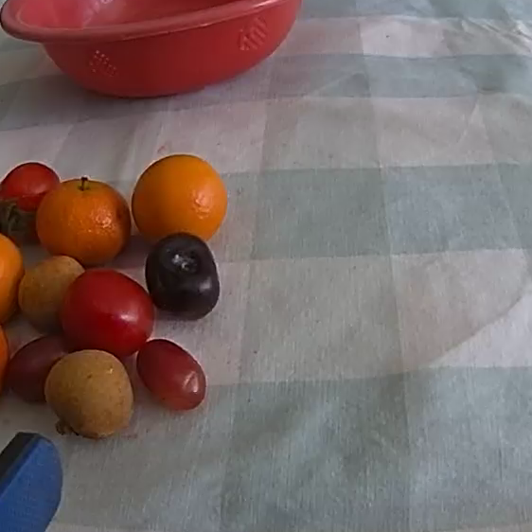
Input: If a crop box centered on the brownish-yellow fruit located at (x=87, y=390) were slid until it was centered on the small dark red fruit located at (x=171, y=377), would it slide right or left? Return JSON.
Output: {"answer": "right"}
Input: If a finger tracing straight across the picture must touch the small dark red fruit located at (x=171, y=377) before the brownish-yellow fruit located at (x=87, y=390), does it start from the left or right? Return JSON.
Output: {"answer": "right"}
